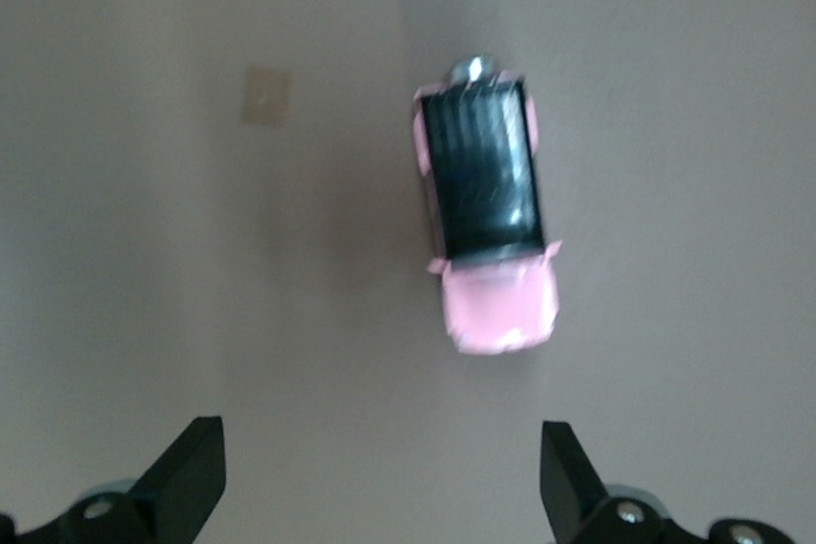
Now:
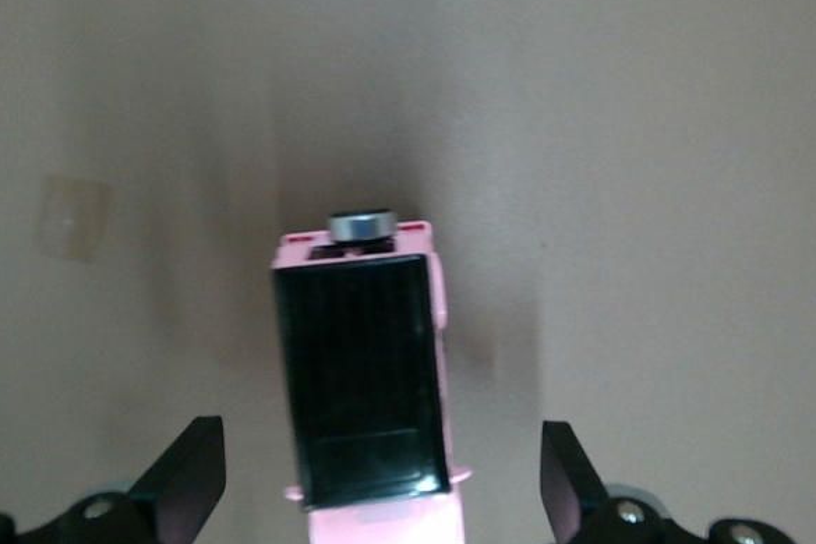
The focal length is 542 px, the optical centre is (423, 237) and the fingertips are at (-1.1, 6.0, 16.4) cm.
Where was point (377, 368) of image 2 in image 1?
[492, 156]
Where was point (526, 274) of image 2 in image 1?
[596, 116]
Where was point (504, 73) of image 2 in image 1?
out of view
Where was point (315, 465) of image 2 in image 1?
[454, 229]
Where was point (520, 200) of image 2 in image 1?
[590, 57]
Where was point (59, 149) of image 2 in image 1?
[254, 49]
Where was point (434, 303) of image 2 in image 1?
[529, 123]
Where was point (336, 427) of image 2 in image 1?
[467, 201]
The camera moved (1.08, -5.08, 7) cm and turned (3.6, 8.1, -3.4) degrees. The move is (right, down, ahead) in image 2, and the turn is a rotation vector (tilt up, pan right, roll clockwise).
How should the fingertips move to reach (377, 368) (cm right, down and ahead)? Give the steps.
Same point in image 1: (492, 156)
Lens distortion: small
Corrected for the turn = (492, 156) rotated by (-3.6, -8.1, 3.4) degrees = (418, 193)
Shift in y = 193 − 368 = -175 px
Pixels from centre = 193 − 237 = -44 px
Depth = (focal length × move down − pixels from centre × move ahead) ÷ shift = (542 × (-5.08) − (-44) × 7) ÷ (-175) = (-2753.36 − (-308)) ÷ (-175) = -2445.36 ÷ (-175) = 14.0 cm
Right of the camera = (x − centre x) × depth ÷ focal length = (377 − 423) × 14.0 ÷ 542 = -1.2 cm
Down from the camera = (y − centre y) × depth ÷ focal length = (368 − 237) × 14.0 ÷ 542 = 3.4 cm
Offset = (right, down, depth) − fingertips = (-1.2, 3.4, 14.0) − (-1.1, 6.0, 16.4) = (-0.1, -2.6, -2.4) cm
If I closed now, would that point be between the fingertips? no
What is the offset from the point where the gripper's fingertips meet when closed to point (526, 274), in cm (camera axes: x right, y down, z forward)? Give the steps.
Same point in image 1: (596, 116)
Lens distortion: small
Corrected for the turn = (596, 116) rotated by (-3.6, -8.1, 3.4) degrees = (519, 163)
Shift in y = 163 − 274 = -111 px
Pixels from centre = 163 − 237 = -74 px
Depth = (focal length × move down − pixels from centre × move ahead) ÷ shift = (542 × (-5.08) − (-74) × 7) ÷ (-111) = (-2753.36 − (-518)) ÷ (-111) = -2235.36 ÷ (-111) = 20.1 cm
Right of the camera = (x − centre x) × depth ÷ focal length = (526 − 423) × 20.1 ÷ 542 = 3.8 cm
Down from the camera = (y − centre y) × depth ÷ focal length = (274 − 237) × 20.1 ÷ 542 = 1.4 cm
Offset = (right, down, depth) − fingertips = (3.8, 1.4, 20.1) − (-1.1, 6.0, 16.4) = (4.9, -4.6, 3.7) cm
If I closed now, would that point be between the fingertips? no
